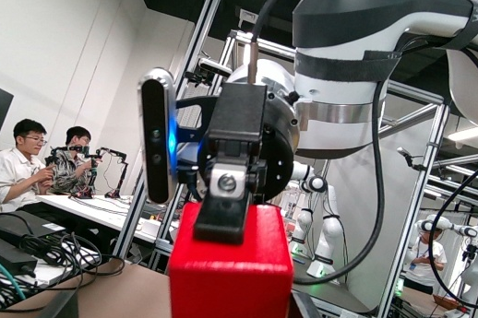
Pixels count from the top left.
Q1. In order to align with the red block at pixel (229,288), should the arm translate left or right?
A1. right

